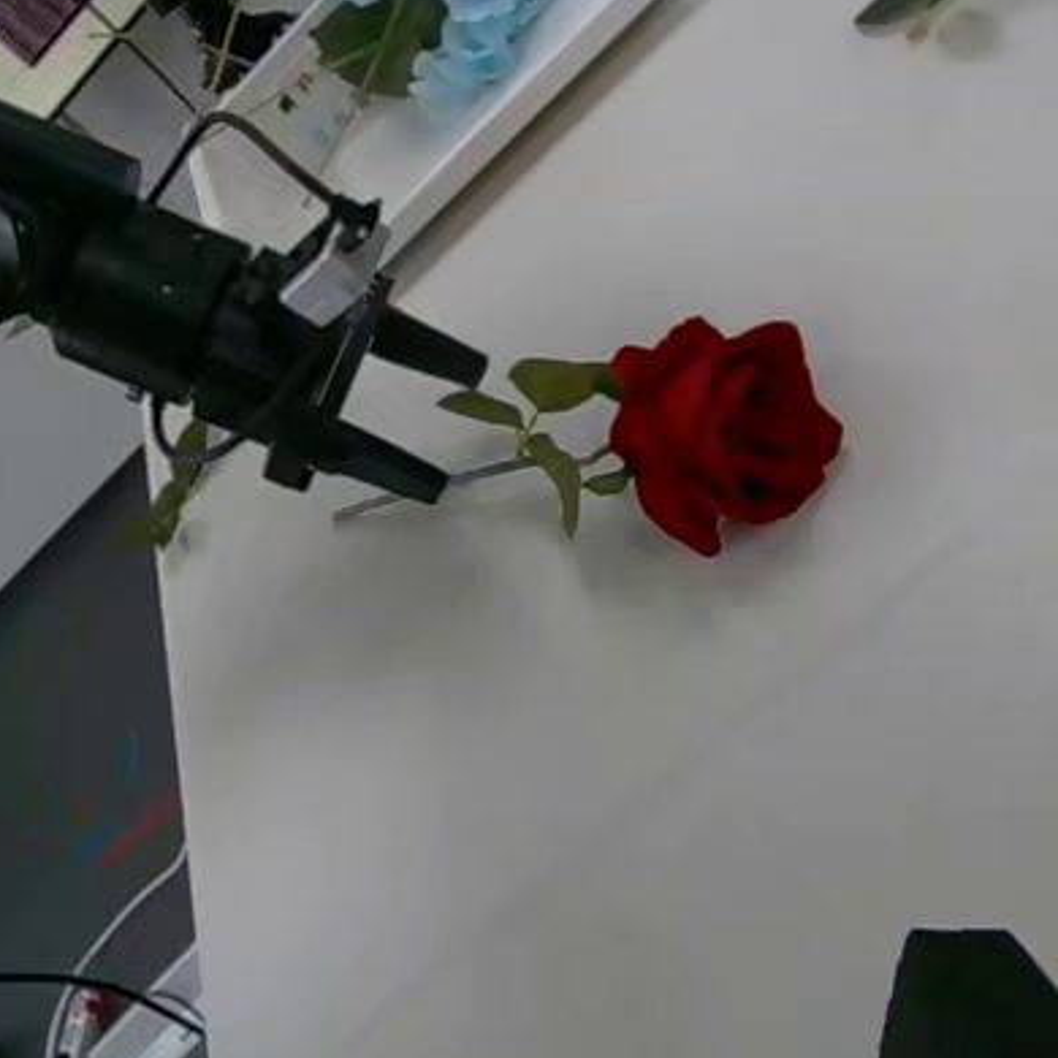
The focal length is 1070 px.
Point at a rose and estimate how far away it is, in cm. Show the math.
Pixel: (698, 424)
Endpoints: (679, 330), (764, 521)
Size in the image = sqrt((764 - 679)**2 + (521 - 330)**2) = 209 px
Physical size ~ 8.2 cm
Distance = focal length * physical size / size in the image = 1070 * 8.2 / 209 = 42.0 cm
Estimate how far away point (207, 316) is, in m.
0.490
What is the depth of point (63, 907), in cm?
196.4
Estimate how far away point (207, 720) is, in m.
0.620
